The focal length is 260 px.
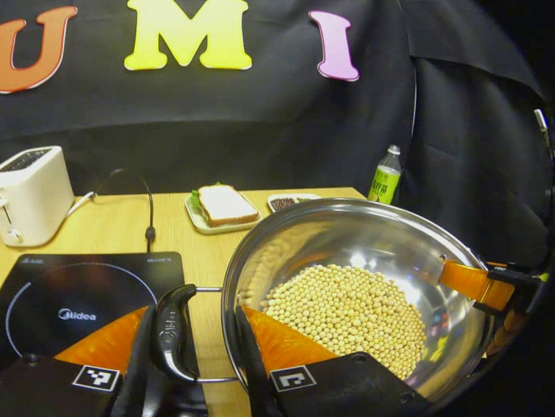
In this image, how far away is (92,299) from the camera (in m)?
0.214

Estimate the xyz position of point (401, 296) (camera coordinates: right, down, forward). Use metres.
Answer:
(0.149, 0.108, 0.242)

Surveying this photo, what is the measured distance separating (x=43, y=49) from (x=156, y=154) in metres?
0.508

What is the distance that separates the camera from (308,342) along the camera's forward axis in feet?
0.332

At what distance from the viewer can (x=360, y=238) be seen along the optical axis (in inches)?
10.60

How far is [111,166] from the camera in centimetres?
56.2

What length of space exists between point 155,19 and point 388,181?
0.767 m

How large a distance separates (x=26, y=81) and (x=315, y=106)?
87.6 cm

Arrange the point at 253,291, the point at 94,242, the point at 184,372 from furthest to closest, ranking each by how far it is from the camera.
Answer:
the point at 94,242 → the point at 253,291 → the point at 184,372

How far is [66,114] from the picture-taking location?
432mm

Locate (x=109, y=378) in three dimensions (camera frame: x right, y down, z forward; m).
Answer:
(-0.048, 0.066, 0.050)

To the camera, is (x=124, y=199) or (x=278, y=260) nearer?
(x=278, y=260)

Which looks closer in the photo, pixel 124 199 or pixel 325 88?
pixel 124 199

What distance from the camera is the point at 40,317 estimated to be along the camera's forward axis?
15.6 cm

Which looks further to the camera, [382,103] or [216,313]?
[382,103]

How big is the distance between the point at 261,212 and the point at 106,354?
1.689 feet

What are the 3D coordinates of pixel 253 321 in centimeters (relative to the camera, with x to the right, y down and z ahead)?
(-0.9, 6.8, 12.1)

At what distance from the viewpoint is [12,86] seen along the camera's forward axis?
28.9 cm

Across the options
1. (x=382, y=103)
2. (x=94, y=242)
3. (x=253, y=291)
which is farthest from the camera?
(x=382, y=103)

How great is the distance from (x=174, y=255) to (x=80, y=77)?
58.7cm

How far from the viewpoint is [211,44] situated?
0.539m

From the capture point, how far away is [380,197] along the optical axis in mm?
589

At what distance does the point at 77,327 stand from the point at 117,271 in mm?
107
